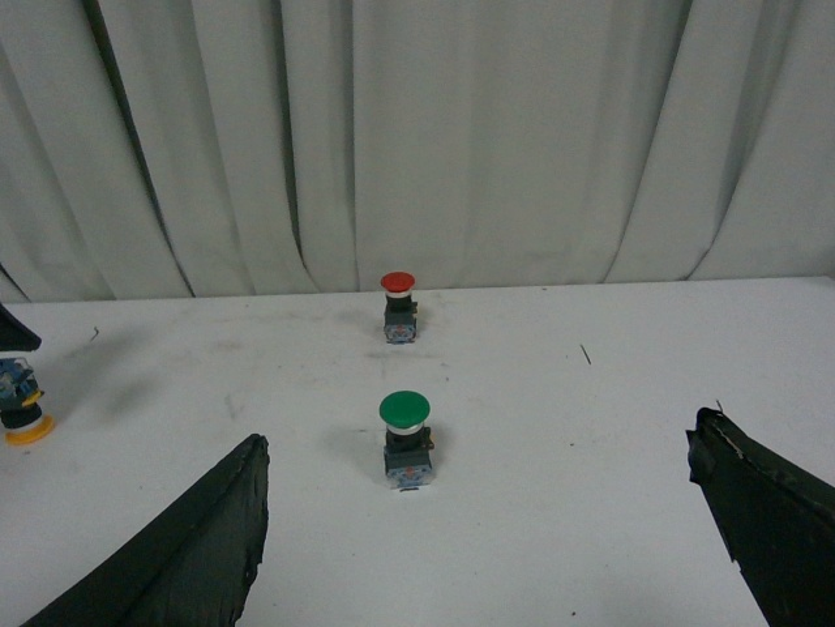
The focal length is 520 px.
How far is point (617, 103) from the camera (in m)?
0.564
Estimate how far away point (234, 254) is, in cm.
66.6
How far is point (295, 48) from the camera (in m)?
0.518
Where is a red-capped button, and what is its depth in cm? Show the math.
Position in the image: (395, 281)
Endpoints: (381, 282), (414, 282)
Size in the image = 414 - 381 = 33 px
True size ≈ 3.6 cm
Distance from the camera = focal length * true size / size in the image = 520 * 3.6 / 33 = 56.7 cm
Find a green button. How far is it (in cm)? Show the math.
Position in the image: (405, 410)
Endpoints: (380, 409), (429, 409)
Size in the image = 429 - 380 = 49 px
True size ≈ 3.7 cm
Distance from the camera = focal length * true size / size in the image = 520 * 3.7 / 49 = 39.3 cm
